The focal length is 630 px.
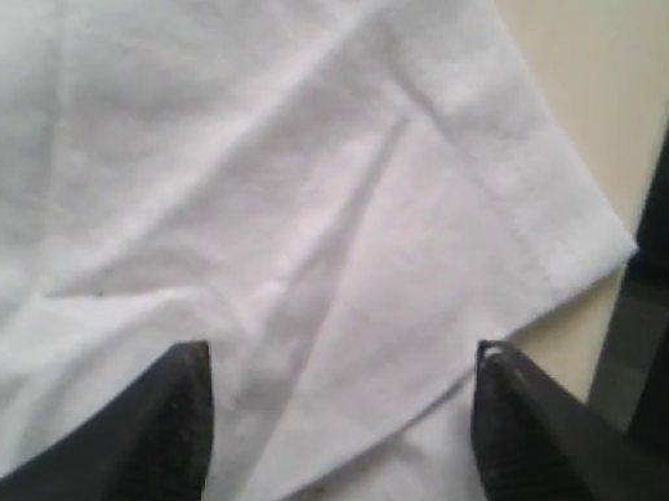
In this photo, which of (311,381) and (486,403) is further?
(311,381)

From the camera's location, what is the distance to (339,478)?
143 mm

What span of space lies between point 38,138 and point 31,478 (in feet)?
0.257

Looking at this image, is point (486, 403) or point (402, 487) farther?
point (402, 487)

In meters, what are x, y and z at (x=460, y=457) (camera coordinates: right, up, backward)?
(0.027, -0.044, -0.139)

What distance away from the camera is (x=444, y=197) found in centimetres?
13.5

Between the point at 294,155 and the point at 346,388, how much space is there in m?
0.051

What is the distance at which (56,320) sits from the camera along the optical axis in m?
0.131

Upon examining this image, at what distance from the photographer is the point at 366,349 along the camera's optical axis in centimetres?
13.7

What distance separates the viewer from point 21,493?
7.1cm

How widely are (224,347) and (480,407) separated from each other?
0.052 meters

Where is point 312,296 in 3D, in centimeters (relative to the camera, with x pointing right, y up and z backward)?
(-0.5, -1.0, -13.4)

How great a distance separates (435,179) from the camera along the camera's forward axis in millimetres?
134

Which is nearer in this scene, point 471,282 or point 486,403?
point 486,403

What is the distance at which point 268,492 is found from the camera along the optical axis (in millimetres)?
137

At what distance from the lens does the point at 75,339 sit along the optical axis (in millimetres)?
129

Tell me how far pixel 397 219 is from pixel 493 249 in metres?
0.022

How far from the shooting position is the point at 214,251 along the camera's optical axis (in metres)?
0.132

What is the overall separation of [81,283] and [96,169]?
0.024 m

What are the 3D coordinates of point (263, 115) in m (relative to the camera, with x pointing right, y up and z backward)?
(-0.014, 0.028, -0.128)

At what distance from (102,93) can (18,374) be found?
0.058 m
